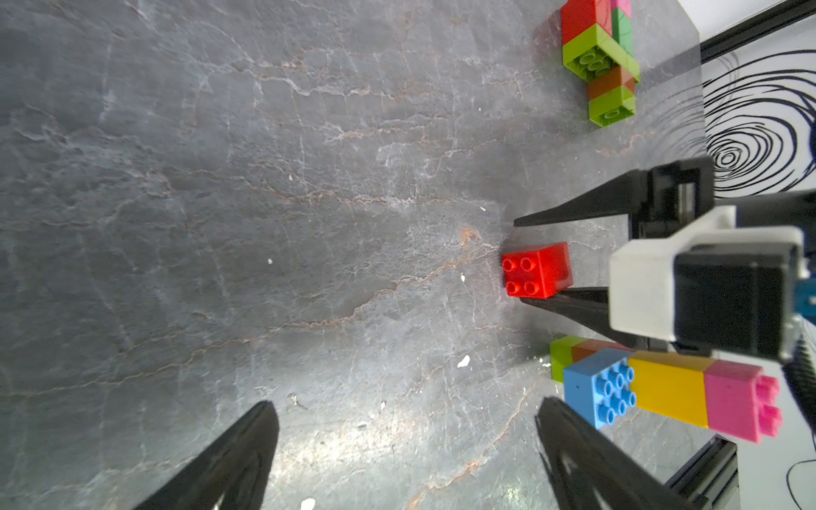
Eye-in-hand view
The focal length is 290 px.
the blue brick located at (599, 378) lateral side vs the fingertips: right
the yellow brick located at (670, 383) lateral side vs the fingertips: right
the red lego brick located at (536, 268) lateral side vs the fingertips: right
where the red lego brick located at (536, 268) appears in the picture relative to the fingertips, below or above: above
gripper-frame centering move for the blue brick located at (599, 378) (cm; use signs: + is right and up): (12, -6)
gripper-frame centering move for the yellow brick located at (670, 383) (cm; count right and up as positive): (17, -6)
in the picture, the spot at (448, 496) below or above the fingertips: below
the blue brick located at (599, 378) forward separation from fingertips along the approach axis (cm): 7
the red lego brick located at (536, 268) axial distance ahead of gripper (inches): 4
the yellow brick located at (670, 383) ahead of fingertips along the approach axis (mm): 65
